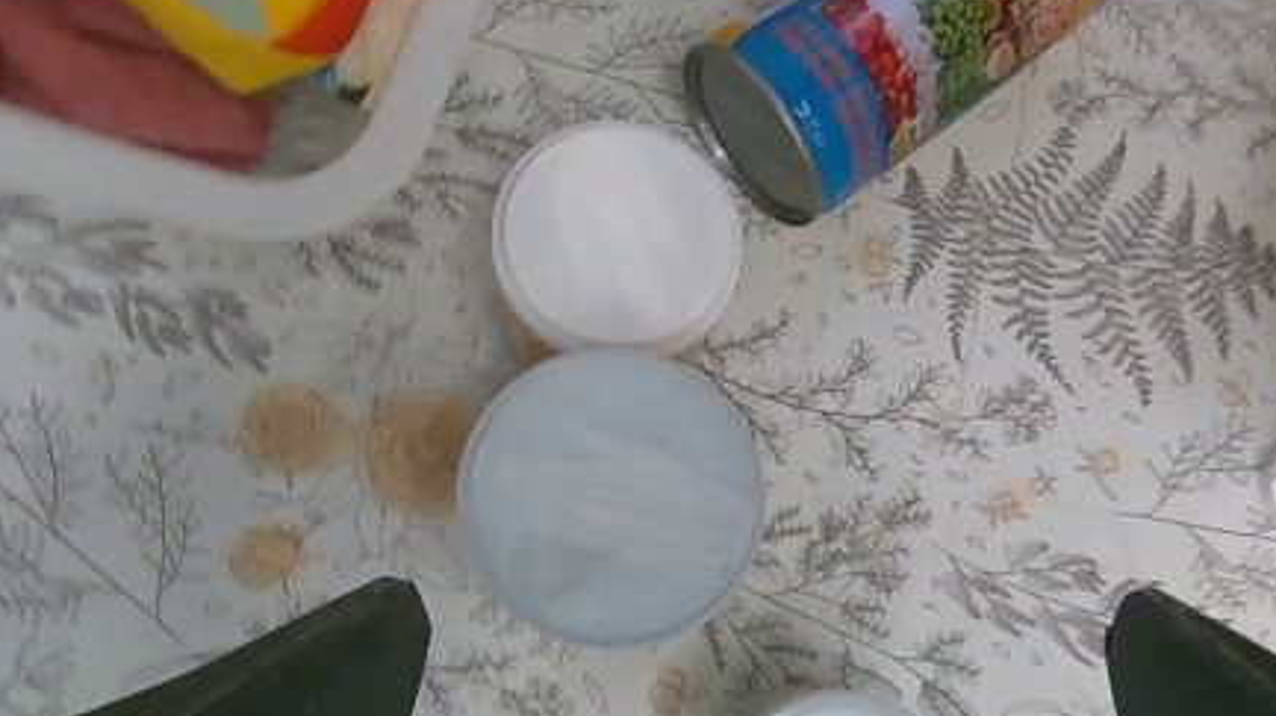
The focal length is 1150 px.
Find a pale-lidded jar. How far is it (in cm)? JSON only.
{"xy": [614, 493], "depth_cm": 27.9}
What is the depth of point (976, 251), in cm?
40.3
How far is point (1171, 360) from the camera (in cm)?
41.3
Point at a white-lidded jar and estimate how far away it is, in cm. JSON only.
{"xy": [620, 237], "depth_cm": 30.1}
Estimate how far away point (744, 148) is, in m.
0.369
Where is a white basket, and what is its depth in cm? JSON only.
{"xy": [425, 75], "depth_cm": 26.5}
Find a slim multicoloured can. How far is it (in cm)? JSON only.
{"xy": [923, 19], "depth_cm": 33.7}
